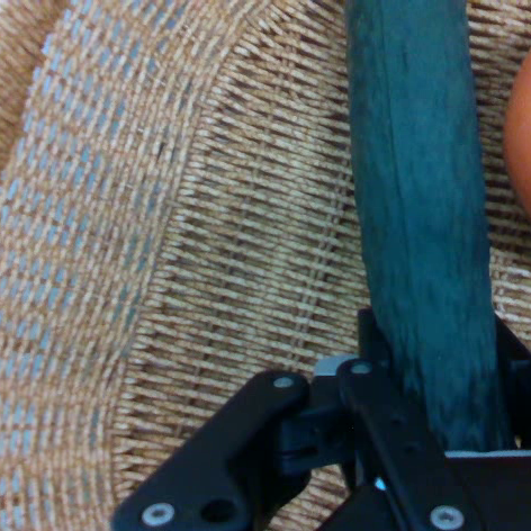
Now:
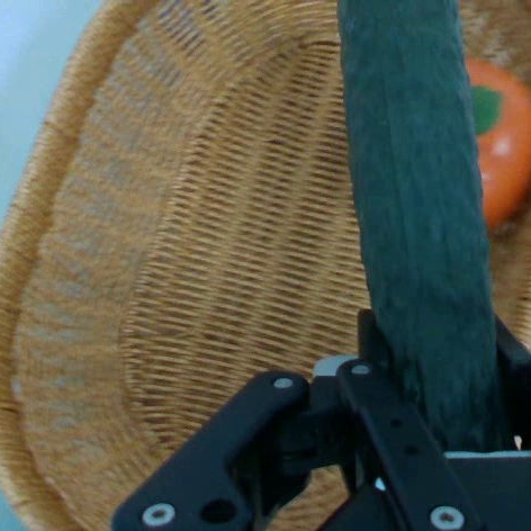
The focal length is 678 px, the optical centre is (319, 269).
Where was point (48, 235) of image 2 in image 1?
out of view
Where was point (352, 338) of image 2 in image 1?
hidden
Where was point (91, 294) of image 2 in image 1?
[58, 370]
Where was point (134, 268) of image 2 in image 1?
[125, 324]
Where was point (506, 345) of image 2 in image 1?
on the gripper
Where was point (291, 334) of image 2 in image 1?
hidden
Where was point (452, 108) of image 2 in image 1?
moved
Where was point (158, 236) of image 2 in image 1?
[159, 271]
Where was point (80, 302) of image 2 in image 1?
[40, 385]
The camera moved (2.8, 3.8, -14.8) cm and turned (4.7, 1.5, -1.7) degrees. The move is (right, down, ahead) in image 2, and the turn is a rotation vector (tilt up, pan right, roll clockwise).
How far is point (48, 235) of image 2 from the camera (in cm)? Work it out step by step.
In image 1: out of view, so can't triangulate
Depth ≈ 36.2 cm
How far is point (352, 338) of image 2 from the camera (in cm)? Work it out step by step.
In image 1: hidden, so can't triangulate
Depth ≈ 36.1 cm
